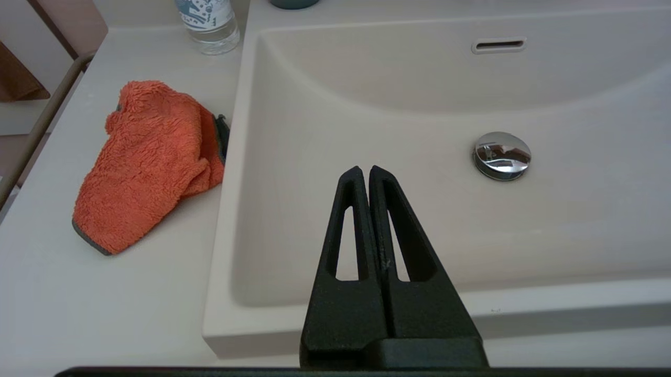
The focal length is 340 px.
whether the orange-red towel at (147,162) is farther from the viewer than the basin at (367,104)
no
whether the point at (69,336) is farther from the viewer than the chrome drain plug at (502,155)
no
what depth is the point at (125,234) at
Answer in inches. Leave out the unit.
12.0
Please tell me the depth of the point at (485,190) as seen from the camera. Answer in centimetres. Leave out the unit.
39.9
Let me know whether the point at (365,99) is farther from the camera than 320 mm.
yes
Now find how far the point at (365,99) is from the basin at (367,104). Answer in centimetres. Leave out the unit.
0.7
